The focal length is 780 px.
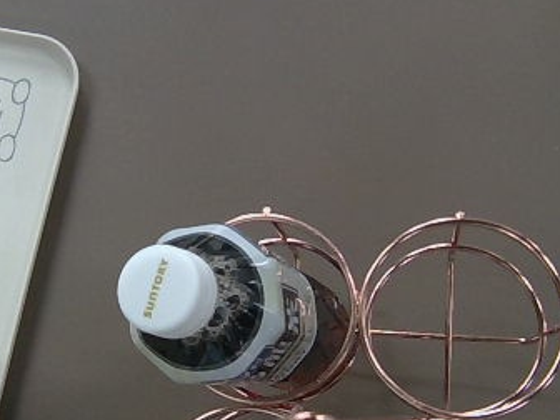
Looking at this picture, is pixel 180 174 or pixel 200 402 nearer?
pixel 200 402

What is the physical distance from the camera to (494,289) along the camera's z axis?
50.4 centimetres

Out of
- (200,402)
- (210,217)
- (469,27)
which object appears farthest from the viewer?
(469,27)

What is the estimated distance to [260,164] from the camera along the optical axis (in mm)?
521

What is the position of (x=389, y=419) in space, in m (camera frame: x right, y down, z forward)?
(0.067, 0.129, 0.478)

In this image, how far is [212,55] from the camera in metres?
0.54

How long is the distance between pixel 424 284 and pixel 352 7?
0.651 feet

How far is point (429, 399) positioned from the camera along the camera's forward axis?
485 mm

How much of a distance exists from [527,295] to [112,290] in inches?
10.48

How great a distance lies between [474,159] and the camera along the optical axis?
0.53 metres

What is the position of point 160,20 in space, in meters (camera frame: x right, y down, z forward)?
(-0.083, -0.132, 0.545)

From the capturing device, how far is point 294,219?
0.51 m

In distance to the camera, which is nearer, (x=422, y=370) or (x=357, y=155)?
(x=422, y=370)

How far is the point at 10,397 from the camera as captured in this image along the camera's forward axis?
47.7 cm

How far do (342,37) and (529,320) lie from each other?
0.23 metres

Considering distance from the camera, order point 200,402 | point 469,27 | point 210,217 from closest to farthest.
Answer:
1. point 200,402
2. point 210,217
3. point 469,27

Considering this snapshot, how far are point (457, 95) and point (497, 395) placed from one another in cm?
19.9

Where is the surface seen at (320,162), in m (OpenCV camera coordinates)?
(0.027, -0.031, 0.522)

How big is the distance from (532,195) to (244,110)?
19.8 cm

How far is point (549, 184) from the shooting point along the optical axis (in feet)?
1.71

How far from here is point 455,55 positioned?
544mm

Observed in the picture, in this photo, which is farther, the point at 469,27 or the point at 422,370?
the point at 469,27

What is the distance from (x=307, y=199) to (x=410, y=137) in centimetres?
8.1
